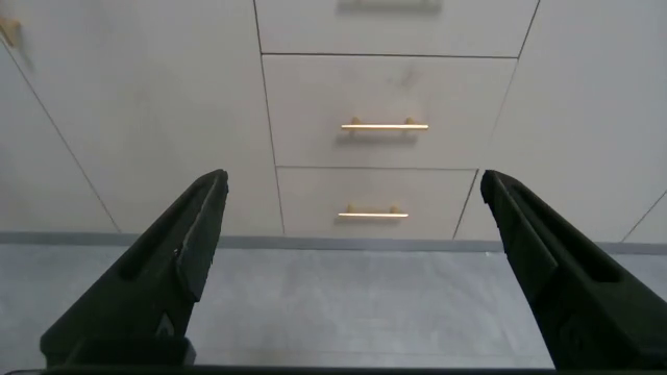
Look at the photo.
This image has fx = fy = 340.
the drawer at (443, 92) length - 16.5 inches
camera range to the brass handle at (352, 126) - 24.9 inches
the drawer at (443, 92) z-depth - 23.5 inches
